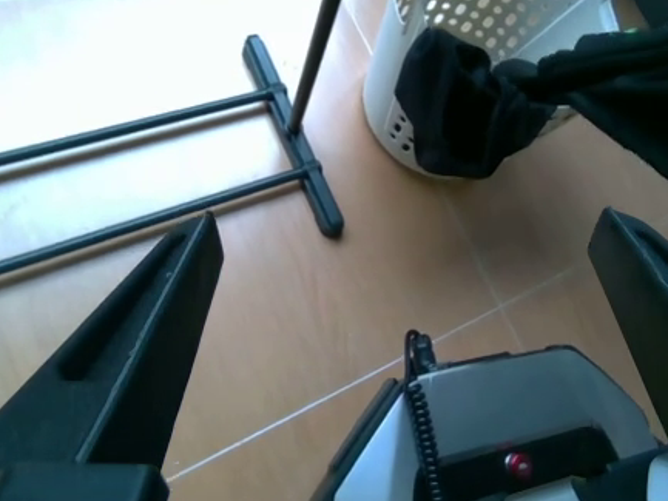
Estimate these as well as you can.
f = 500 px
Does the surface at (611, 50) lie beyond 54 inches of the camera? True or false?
false

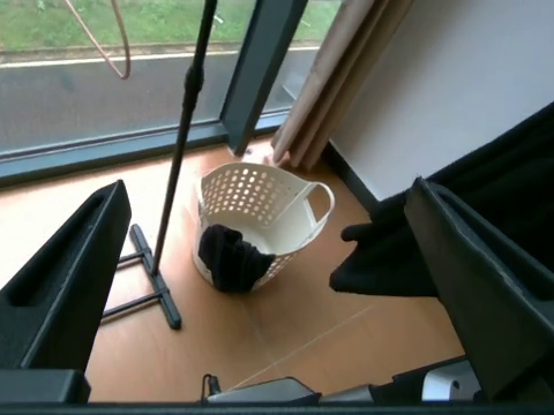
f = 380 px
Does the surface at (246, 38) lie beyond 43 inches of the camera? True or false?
true

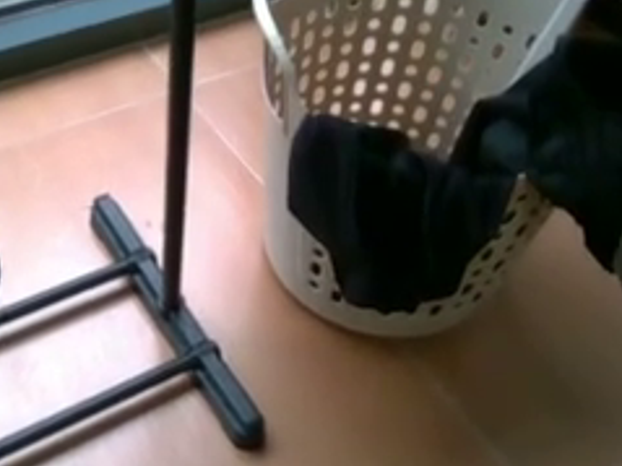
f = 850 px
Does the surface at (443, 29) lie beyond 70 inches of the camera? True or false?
false

